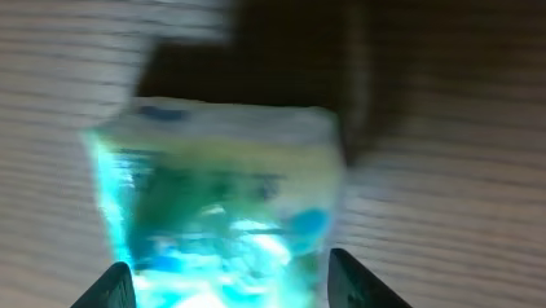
depth from camera for the point at <22, 40>
(Unit: cm)
9.8cm.
depth from camera for the point at <441, 240>
(Unit: cm)
12.1cm.
depth from camera for the point at <435, 122>
(Unit: cm)
10.3cm.
depth from camera for the point at <382, 269>
(Unit: cm)
12.8cm.
depth from camera for the point at <304, 42>
(Unit: cm)
9.4cm.
